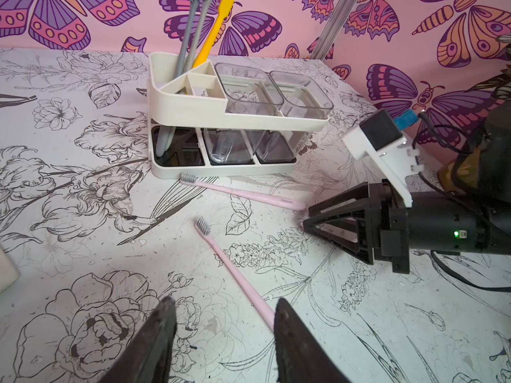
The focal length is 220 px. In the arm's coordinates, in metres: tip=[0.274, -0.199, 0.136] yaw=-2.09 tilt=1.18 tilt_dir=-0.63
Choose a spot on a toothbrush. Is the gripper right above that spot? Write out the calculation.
Toothbrush: pixel (188, 178)
Going straight down, the gripper lands at: (188, 344)
Offset right in the picture ≈ -0.020 m
Offset up in the picture ≈ 0.170 m
Picture right, in the arm's axes = (cos(yaw), sin(yaw)) = (cos(-2.09), sin(-2.09)) = (-0.496, -0.868)
Picture up, in the arm's axes = (-sin(yaw), cos(yaw)) = (0.868, -0.496)
Move = offset right × picture right + offset up × picture up = -0.020 × (-0.496, -0.868) + 0.170 × (0.868, -0.496) = (0.157, -0.067) m
Goal = tip + move = (0.274, -0.199) + (0.157, -0.067) = (0.431, -0.266) m
Length of the move = √(0.157² + (-0.067)²) = 0.171 m
Lined up (within 0.02 m)? 0.171 ≥ 0.02, so no
